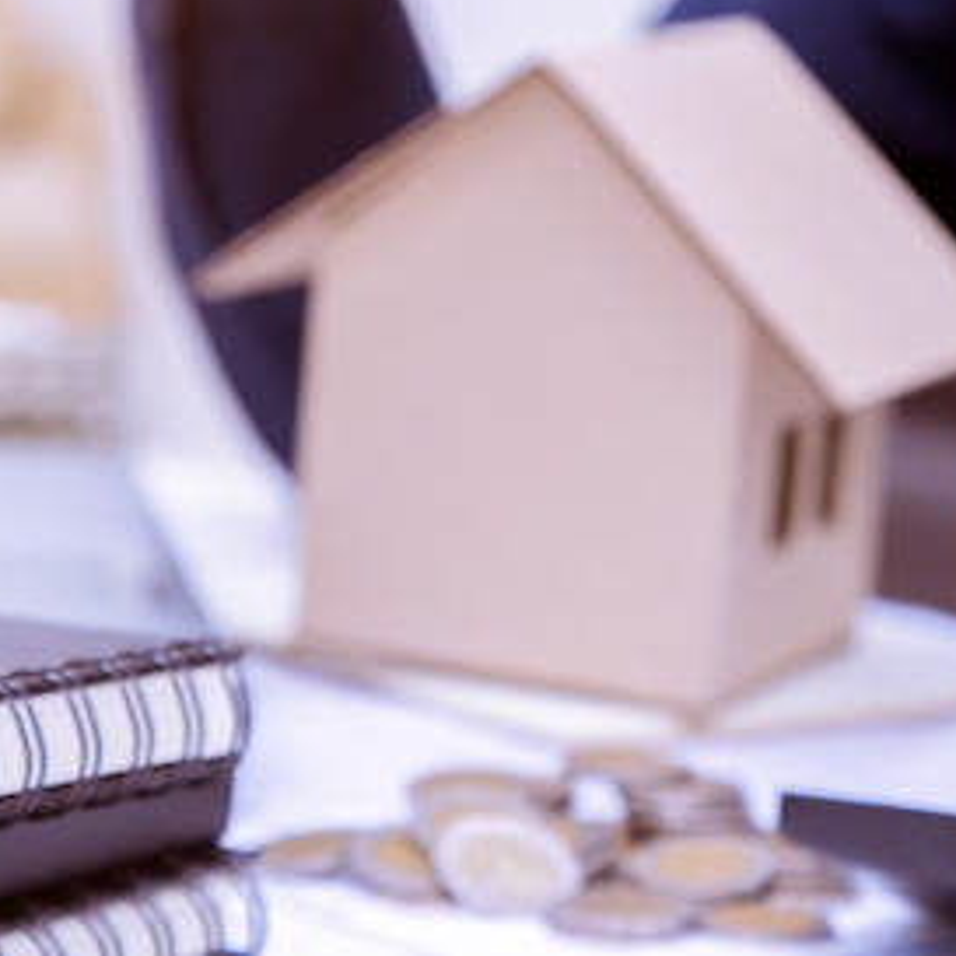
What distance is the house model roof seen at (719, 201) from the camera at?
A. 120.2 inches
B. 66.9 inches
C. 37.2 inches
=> C
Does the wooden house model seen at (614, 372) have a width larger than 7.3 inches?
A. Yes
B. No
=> B
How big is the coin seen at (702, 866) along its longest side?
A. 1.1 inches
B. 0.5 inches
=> A
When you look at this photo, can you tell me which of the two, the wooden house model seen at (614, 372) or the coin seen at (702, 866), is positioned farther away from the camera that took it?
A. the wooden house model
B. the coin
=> A
